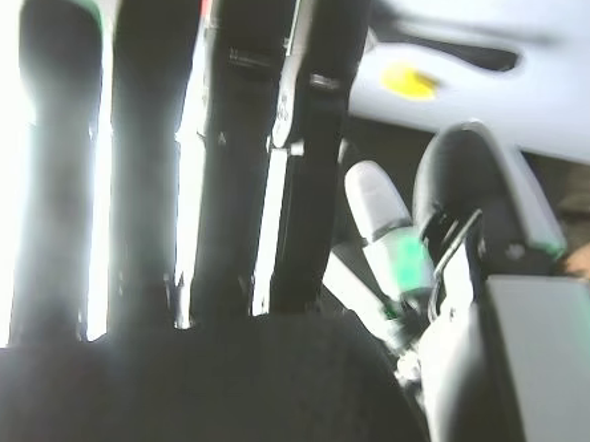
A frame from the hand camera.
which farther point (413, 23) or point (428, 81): point (428, 81)
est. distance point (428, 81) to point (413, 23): 160 millimeters
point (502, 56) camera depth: 367 millimeters
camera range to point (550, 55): 367 millimeters
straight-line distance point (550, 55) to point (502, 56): 43 millimeters
